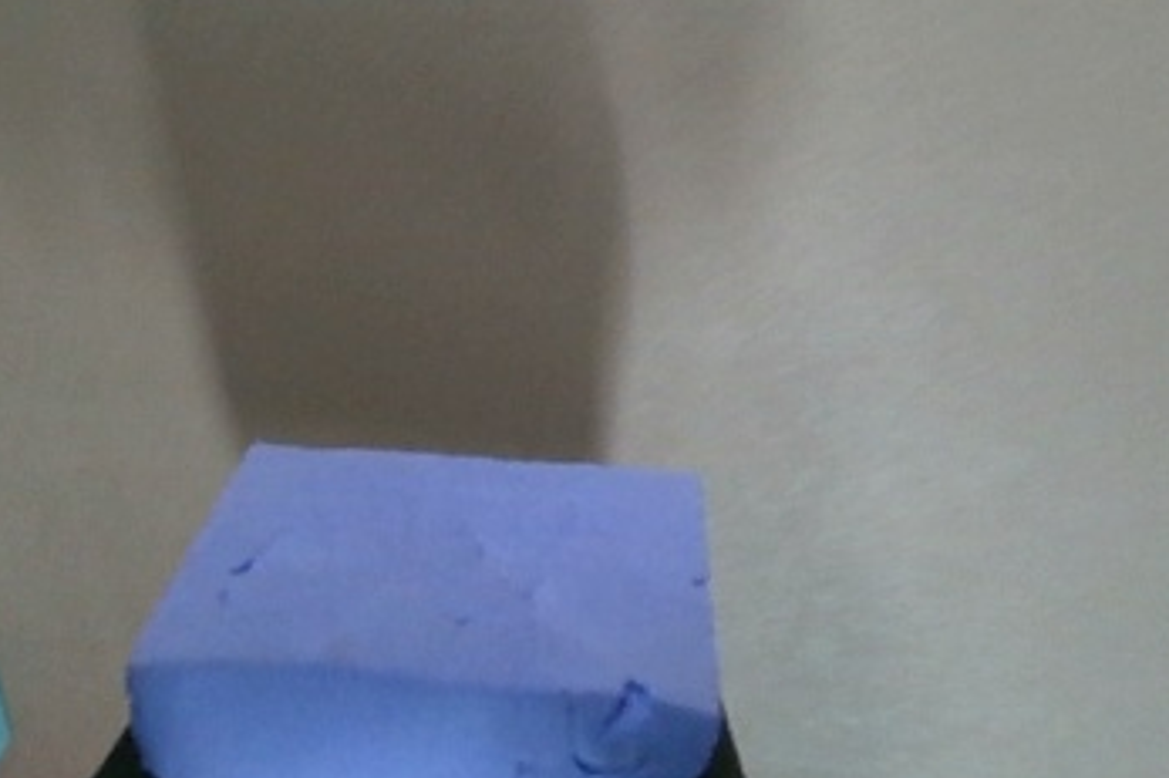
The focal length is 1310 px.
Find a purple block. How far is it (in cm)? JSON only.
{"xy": [422, 678], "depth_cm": 13.0}
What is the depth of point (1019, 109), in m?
0.211
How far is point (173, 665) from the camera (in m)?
0.130
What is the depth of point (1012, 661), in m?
0.239
